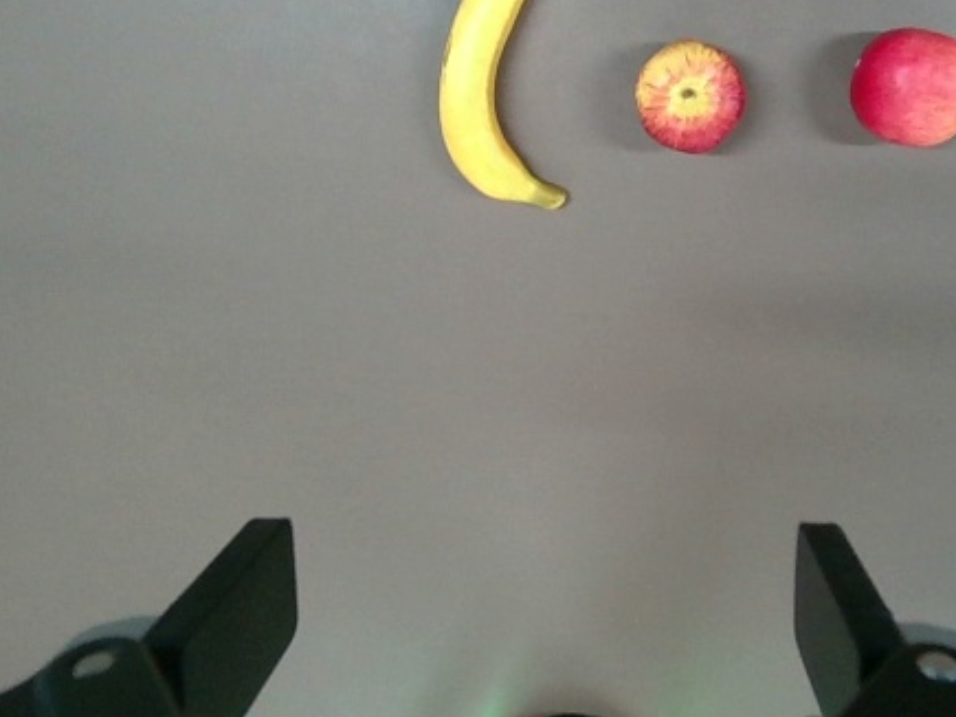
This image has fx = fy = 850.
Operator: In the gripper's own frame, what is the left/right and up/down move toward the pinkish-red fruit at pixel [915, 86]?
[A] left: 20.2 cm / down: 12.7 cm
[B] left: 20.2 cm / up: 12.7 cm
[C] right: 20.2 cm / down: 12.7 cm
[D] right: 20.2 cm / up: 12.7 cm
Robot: [D]
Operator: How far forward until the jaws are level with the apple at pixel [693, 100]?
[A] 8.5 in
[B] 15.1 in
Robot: [B]
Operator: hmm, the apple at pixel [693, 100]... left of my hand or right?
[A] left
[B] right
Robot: [B]
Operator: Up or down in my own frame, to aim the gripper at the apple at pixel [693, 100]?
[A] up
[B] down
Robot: [A]
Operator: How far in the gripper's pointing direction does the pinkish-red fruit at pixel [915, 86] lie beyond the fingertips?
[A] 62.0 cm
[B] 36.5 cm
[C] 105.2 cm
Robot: [B]
